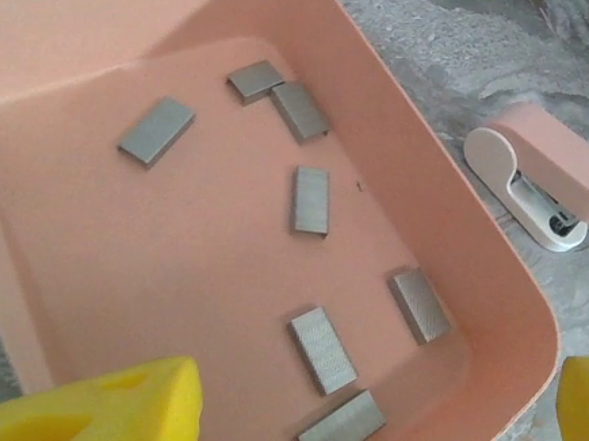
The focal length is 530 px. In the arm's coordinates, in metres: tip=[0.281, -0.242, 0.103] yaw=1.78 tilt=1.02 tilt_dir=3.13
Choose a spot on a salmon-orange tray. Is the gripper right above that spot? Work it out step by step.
Salmon-orange tray: at (54, 25)
Where the gripper would land: (288, 435)
Offset right in the picture ≈ -0.091 m
Offset up in the picture ≈ 0.113 m
Picture right, in the arm's axes = (cos(yaw), sin(yaw)) = (cos(1.78), sin(1.78)) = (-0.208, 0.978)
Picture up, in the arm's axes = (-sin(yaw), cos(yaw)) = (-0.978, -0.208)
Move = offset right · picture right + offset up · picture up = -0.091 · (-0.208, 0.978) + 0.113 · (-0.978, -0.208) = (-0.092, -0.113) m
New position = tip + move = (0.281, -0.242) + (-0.092, -0.113) = (0.189, -0.355) m
Distance to move = √((-0.092)² + (-0.113)²) = 0.146 m
Lined up (within 0.02 m)? 0.146 ≥ 0.02, so no
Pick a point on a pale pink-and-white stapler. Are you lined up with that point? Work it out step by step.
Pale pink-and-white stapler: at (549, 187)
Where the gripper would land: (288, 435)
Offset right in the picture ≈ 0.093 m
Offset up in the picture ≈ 0.092 m
Picture right, in the arm's axes = (cos(yaw), sin(yaw)) = (cos(1.78), sin(1.78)) = (-0.208, 0.978)
Picture up, in the arm's axes = (-sin(yaw), cos(yaw)) = (-0.978, -0.208)
Move = offset right · picture right + offset up · picture up = 0.093 · (-0.208, 0.978) + 0.092 · (-0.978, -0.208) = (-0.109, 0.072) m
New position = tip + move = (0.281, -0.242) + (-0.109, 0.072) = (0.172, -0.170) m
Distance to move = √((-0.109)² + 0.072²) = 0.131 m
Lined up (within 0.02 m)? 0.131 ≥ 0.02, so no
